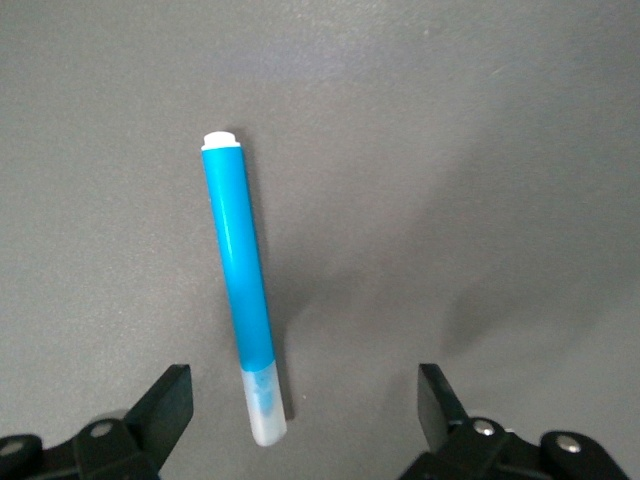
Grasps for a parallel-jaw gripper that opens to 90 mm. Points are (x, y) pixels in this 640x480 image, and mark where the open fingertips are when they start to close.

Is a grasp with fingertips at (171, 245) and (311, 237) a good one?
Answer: Yes

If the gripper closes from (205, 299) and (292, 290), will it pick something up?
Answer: Yes

